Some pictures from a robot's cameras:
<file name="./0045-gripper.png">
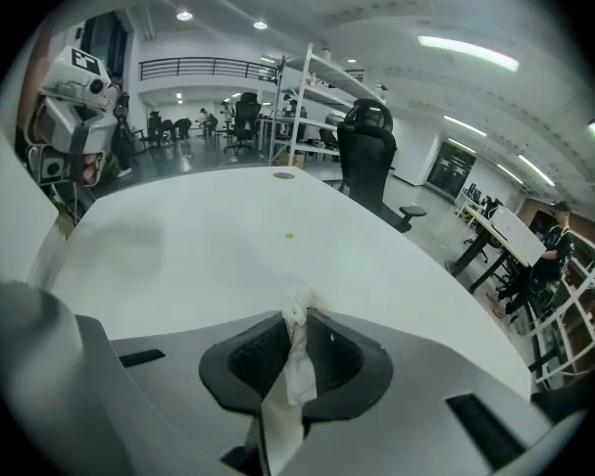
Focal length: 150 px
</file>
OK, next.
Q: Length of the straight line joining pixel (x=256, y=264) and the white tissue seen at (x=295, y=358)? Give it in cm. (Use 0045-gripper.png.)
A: approx 9.8cm
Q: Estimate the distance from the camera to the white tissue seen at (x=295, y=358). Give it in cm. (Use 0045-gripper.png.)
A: I'd say 9.9cm.
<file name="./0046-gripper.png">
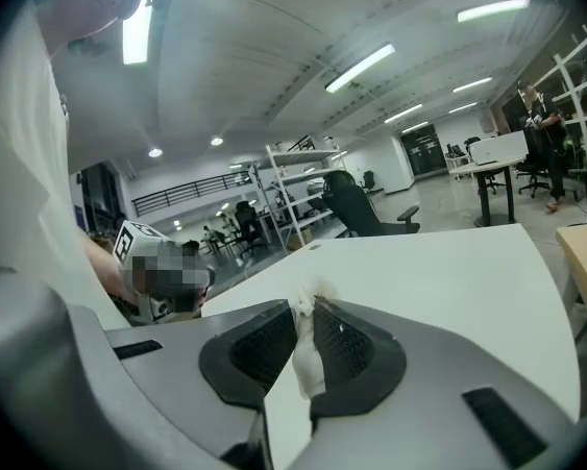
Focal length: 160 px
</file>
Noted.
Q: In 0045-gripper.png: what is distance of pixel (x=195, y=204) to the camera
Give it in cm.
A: Maybe 22.9cm.
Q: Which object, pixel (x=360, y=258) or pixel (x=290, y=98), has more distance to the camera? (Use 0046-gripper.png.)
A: Pixel (x=290, y=98) is the farther one.
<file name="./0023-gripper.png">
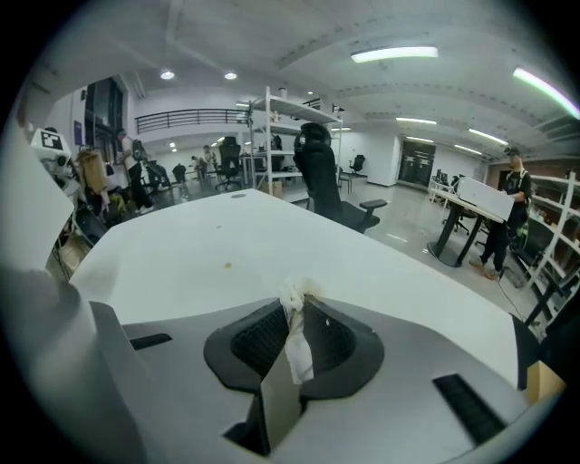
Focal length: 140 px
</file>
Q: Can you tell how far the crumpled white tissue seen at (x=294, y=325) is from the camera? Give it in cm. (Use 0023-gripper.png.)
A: That's 10.0cm.
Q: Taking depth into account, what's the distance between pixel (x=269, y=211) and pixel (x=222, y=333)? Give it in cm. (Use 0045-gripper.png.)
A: They're about 18.3cm apart.
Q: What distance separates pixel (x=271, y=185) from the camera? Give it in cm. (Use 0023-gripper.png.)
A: Around 208.1cm.
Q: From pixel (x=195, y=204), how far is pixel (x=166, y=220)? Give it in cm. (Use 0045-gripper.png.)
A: Just about 6.0cm.
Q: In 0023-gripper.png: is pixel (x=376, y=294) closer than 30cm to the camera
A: Yes
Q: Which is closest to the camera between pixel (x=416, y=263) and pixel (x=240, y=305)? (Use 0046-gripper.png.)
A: Pixel (x=416, y=263) is closer.
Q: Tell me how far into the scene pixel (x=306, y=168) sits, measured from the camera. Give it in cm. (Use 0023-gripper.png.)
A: I'd estimate 84.8cm.
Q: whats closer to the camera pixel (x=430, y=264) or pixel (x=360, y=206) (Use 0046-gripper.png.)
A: Looks like pixel (x=430, y=264).
